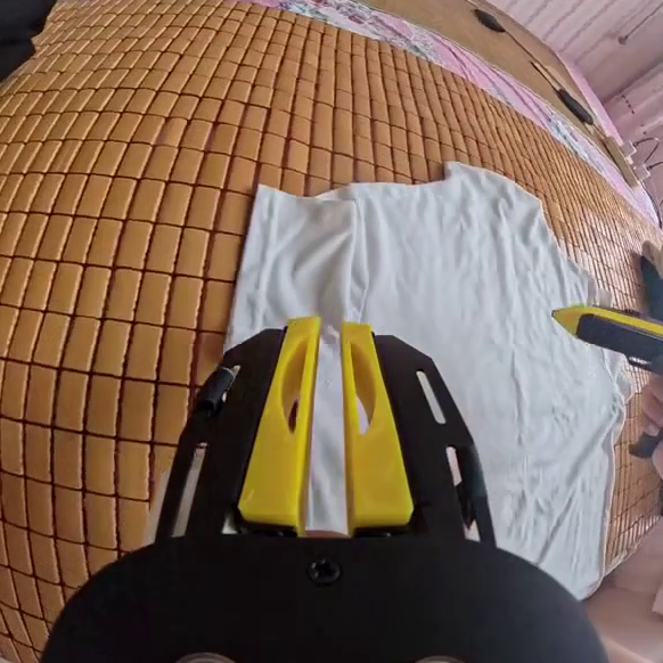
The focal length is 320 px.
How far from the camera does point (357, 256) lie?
28.5 cm

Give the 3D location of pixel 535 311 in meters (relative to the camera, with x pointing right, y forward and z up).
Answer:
(0.269, 0.370, 0.024)

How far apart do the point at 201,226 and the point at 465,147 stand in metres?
0.392

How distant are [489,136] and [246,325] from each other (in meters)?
0.505

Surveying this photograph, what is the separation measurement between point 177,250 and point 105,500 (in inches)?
7.81

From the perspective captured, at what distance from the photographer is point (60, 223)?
20.4cm

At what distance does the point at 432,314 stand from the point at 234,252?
7.66 inches

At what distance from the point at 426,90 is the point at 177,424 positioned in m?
0.569

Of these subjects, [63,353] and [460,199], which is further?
[460,199]

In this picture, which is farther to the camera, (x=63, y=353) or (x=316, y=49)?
(x=316, y=49)

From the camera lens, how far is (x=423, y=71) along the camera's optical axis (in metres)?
0.436

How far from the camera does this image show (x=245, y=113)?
0.288 m

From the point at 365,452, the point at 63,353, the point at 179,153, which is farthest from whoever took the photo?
the point at 179,153

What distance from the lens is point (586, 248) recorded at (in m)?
0.474

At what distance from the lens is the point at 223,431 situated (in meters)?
0.077

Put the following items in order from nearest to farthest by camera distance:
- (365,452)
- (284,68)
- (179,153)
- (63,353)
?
(365,452)
(63,353)
(179,153)
(284,68)

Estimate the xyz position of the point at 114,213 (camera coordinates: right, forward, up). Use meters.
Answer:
(-0.183, 0.222, 0.097)

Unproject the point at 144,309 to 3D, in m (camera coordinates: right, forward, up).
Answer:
(-0.142, 0.218, 0.016)

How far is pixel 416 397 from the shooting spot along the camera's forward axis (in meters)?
0.088

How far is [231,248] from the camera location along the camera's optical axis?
25.3cm

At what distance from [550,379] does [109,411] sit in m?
0.462

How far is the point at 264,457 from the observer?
72 millimetres

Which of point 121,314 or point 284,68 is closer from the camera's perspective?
point 121,314
